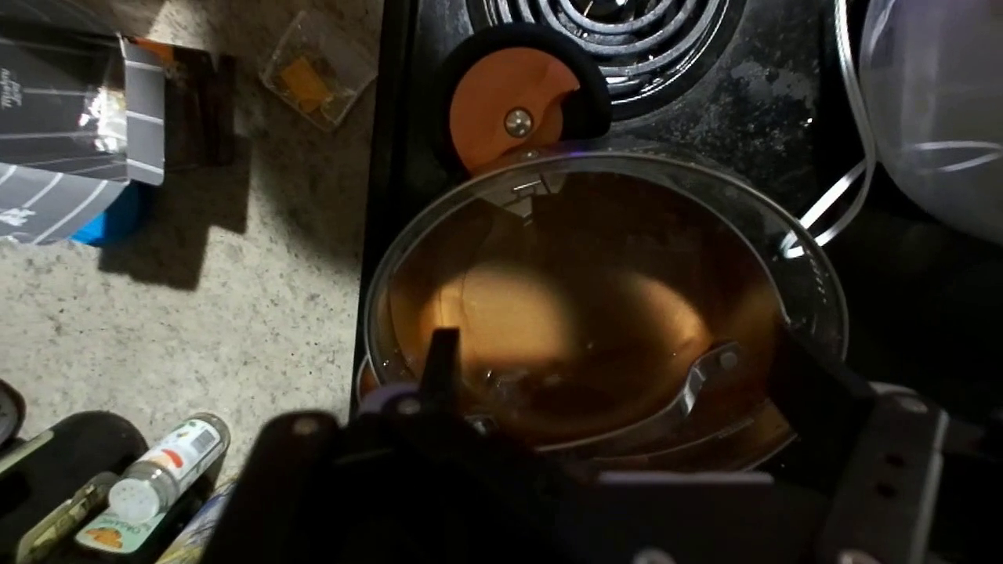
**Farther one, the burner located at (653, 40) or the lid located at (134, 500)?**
the lid

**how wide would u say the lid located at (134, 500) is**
1.5 inches

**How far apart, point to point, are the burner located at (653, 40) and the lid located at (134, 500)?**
20.0 inches

